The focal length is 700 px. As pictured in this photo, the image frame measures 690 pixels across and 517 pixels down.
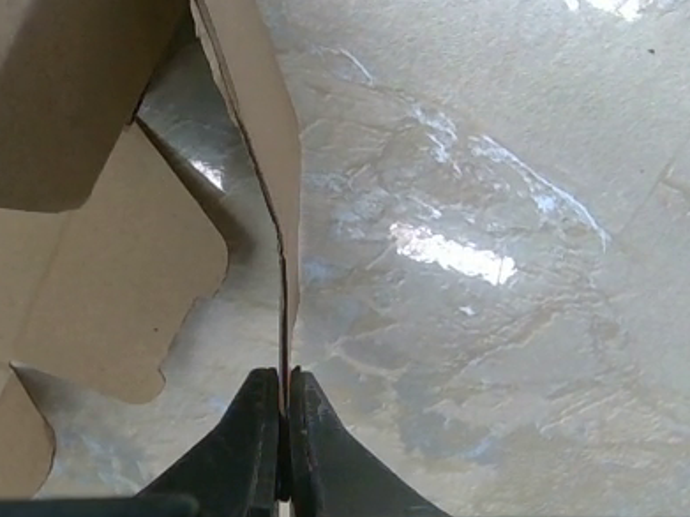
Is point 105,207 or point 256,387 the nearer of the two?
point 256,387

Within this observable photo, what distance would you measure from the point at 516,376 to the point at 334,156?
90mm

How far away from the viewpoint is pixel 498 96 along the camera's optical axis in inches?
7.44

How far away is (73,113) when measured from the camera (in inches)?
4.28

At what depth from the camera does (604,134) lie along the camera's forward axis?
0.638 feet

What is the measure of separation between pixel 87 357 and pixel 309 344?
2.69 inches

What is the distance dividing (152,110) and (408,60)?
0.224 feet

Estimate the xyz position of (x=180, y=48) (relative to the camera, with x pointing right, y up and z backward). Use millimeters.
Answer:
(-42, 54, -178)

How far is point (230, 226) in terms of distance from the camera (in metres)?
0.196

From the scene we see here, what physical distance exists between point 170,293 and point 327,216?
51 millimetres

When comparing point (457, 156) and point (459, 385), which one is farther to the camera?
point (459, 385)

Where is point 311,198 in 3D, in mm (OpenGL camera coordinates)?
(-10, 17, -195)

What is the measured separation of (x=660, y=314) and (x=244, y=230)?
0.417ft

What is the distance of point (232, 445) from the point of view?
0.314 feet

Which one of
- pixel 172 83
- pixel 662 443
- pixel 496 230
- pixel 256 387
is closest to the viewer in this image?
pixel 256 387

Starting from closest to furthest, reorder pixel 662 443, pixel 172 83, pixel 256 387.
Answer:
pixel 256 387
pixel 172 83
pixel 662 443

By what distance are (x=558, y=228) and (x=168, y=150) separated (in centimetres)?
11.1

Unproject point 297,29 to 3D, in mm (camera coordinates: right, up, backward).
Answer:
(-12, 58, -180)

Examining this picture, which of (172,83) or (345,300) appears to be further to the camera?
(345,300)

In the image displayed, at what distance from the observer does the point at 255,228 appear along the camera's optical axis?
19.7 cm

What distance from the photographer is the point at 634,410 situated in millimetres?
226

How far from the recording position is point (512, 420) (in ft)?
0.738

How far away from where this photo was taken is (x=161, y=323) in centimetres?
20.4
